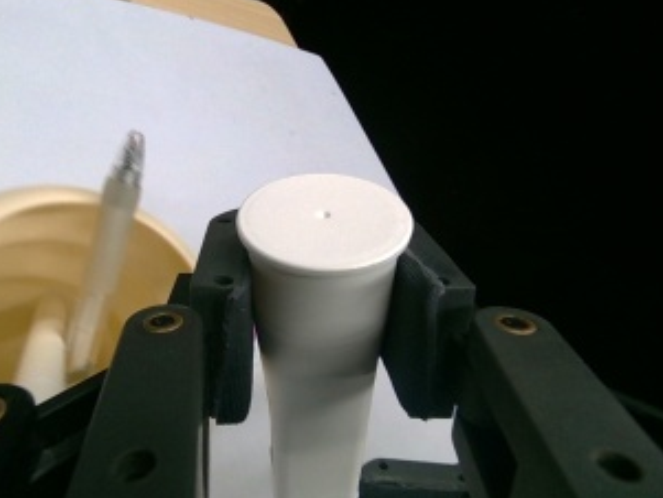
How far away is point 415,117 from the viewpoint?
891mm

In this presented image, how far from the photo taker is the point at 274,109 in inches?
17.27

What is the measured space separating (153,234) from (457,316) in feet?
0.387

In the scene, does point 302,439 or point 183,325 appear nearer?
point 183,325

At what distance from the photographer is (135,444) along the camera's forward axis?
0.050 meters

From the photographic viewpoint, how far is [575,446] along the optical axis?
5.6 cm

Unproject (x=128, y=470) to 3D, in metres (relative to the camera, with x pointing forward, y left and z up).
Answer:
(0.049, 0.021, -0.024)

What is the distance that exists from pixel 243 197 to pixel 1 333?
19.2 cm

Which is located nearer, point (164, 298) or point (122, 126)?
point (164, 298)

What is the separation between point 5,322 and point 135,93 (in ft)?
0.632

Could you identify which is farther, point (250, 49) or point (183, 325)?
point (250, 49)

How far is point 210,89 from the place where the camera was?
1.268ft

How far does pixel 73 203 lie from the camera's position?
0.146m

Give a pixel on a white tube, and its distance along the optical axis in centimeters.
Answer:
[322, 302], 8.6 centimeters

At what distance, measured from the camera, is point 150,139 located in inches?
12.40

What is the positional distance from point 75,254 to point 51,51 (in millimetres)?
191

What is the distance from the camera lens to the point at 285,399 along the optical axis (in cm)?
10.1

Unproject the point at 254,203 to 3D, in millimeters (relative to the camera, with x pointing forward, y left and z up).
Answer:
(97, 16, 9)
